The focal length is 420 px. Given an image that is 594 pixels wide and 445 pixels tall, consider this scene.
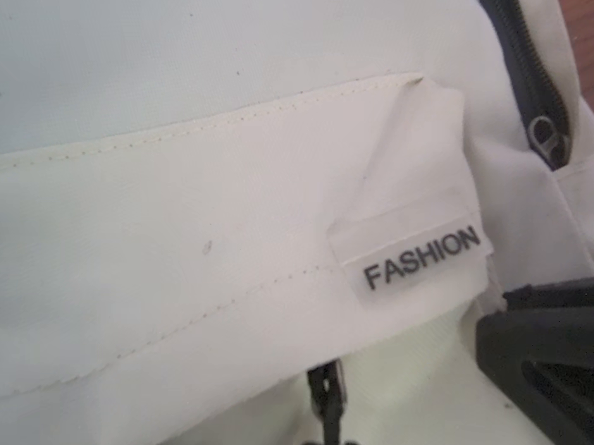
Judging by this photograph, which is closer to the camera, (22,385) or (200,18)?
(22,385)

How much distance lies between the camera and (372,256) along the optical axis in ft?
0.331

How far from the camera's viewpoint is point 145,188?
9.9 centimetres

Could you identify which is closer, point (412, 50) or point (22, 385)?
point (22, 385)

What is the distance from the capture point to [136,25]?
0.107m

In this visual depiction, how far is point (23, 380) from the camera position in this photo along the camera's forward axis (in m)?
0.089

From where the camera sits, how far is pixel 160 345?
3.73 inches

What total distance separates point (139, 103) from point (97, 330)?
49 mm

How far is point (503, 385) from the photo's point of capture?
112mm

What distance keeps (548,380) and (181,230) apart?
9.3cm

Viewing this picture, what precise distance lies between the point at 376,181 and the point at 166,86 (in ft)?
0.187

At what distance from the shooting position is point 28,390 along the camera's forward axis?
8.9 centimetres

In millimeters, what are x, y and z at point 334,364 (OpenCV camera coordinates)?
(9, 32, 105)

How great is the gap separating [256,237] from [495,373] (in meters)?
0.072

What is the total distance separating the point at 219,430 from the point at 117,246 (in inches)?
1.91

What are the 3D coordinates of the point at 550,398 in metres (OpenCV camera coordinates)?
(0.060, 0.038, 0.100)

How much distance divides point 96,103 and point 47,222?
0.028 meters

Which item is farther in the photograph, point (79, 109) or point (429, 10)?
point (429, 10)

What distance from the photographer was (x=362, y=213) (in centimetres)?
10.4

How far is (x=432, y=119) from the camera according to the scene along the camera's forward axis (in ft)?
0.379

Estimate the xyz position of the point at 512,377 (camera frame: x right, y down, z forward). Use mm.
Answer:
(55, 36, 107)
